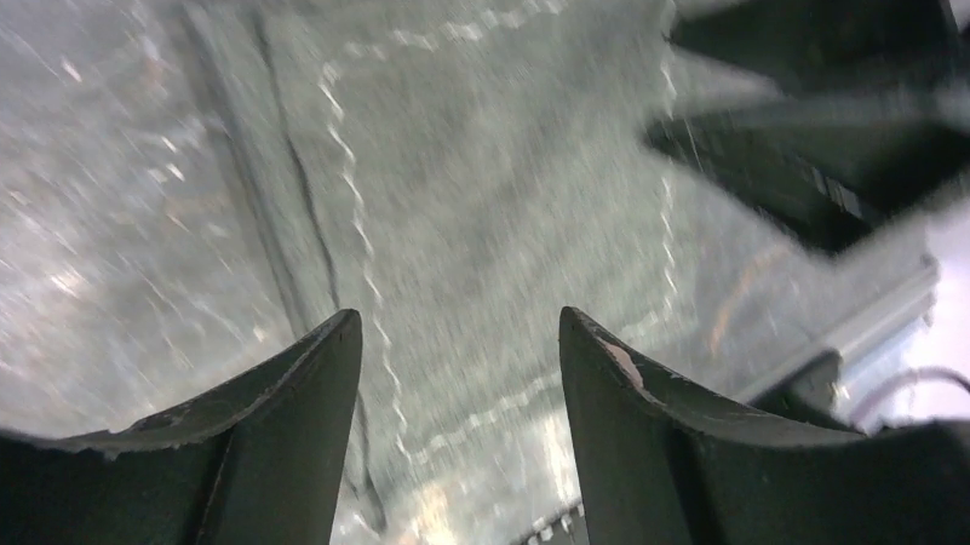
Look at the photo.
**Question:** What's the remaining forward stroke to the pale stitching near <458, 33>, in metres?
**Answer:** Something like 0.145 metres.

